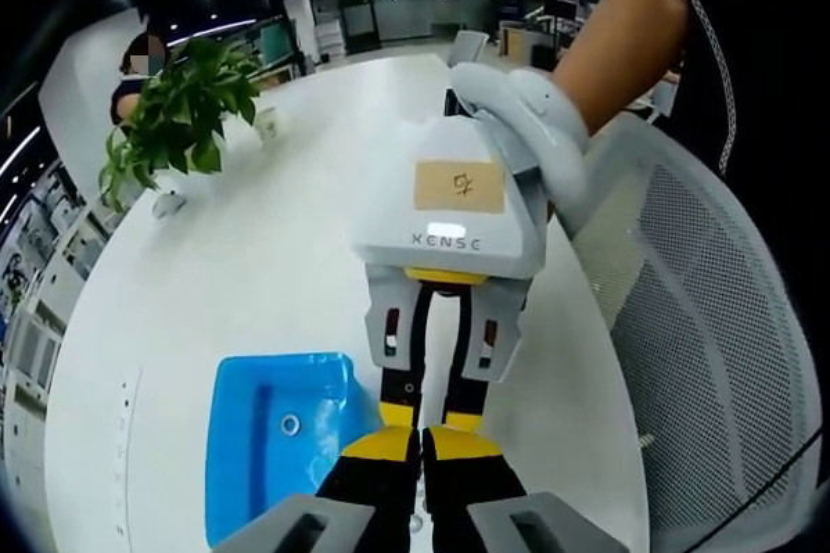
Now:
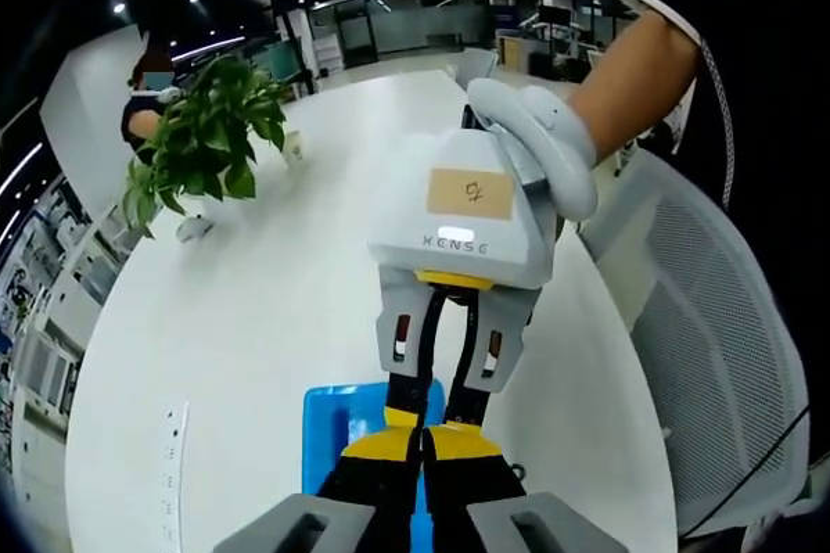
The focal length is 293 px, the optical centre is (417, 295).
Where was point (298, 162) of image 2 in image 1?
[272, 139]
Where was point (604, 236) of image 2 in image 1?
[584, 208]
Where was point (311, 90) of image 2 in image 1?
[303, 73]
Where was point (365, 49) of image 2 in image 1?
[367, 36]
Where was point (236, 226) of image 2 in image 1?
[209, 202]
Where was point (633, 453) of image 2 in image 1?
[605, 466]
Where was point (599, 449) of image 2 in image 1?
[560, 458]
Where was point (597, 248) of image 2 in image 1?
[575, 222]
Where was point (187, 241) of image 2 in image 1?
[162, 218]
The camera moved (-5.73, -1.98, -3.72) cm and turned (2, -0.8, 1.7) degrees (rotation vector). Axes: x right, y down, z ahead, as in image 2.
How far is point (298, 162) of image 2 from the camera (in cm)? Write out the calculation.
Same point in image 1: (272, 139)
Lens distortion: too large to triangulate
Depth ≈ 63.6 cm
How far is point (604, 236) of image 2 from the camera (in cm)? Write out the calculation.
Same point in image 1: (584, 208)
Lens distortion: too large to triangulate
Depth ≈ 34.3 cm
